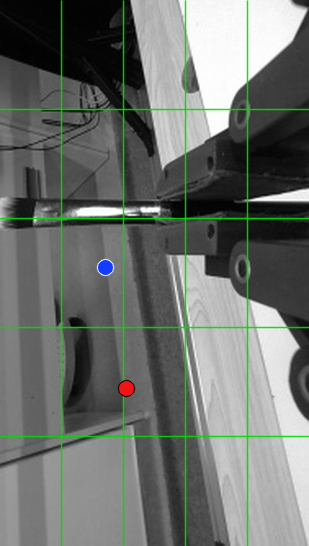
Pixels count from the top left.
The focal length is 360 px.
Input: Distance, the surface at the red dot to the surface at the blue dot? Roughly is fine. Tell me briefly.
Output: Approximately 54 cm.
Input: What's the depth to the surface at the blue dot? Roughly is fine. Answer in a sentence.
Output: The depth is 168 cm.
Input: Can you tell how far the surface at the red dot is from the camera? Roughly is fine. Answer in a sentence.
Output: It's 152 cm away.
